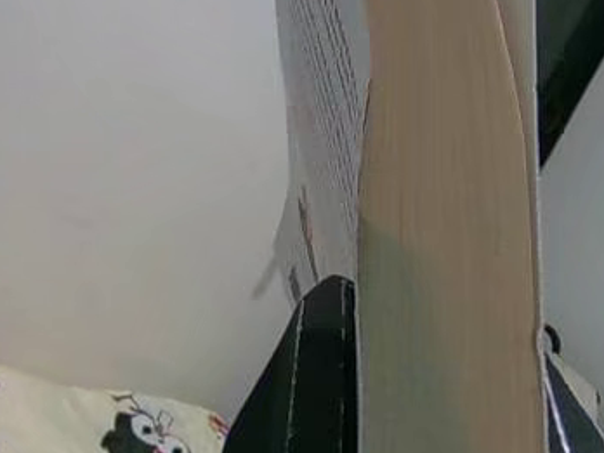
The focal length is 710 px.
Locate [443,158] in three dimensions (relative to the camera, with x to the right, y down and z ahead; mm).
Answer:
(15, -7, 75)

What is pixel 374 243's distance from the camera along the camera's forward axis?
0.078m

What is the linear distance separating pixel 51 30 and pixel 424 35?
91.1 centimetres

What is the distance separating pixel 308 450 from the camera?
72mm

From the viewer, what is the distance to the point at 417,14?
79 millimetres

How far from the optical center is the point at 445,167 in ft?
0.245

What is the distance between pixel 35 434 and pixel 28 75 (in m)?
0.467

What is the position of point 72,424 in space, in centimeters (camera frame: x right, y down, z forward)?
(-33.3, 28.8, 104.8)

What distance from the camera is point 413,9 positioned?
80 millimetres

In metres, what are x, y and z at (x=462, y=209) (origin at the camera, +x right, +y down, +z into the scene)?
(0.017, -0.002, 0.073)

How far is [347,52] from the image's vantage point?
0.328 feet

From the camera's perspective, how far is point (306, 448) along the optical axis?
0.072m

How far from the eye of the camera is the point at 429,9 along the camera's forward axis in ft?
0.256

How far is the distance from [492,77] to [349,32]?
0.029 metres

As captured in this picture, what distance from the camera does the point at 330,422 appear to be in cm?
7.5
